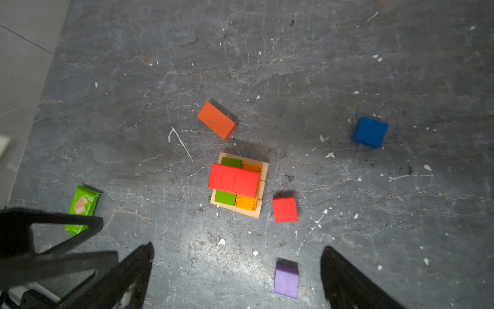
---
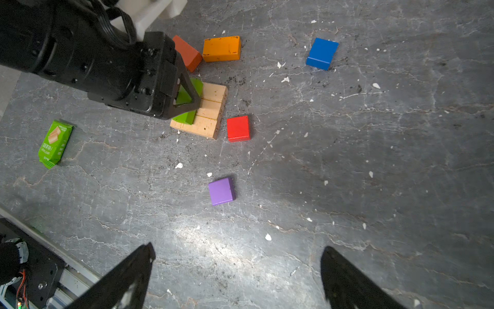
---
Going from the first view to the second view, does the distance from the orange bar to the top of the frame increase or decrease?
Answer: decrease
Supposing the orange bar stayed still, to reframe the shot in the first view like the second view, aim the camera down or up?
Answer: down
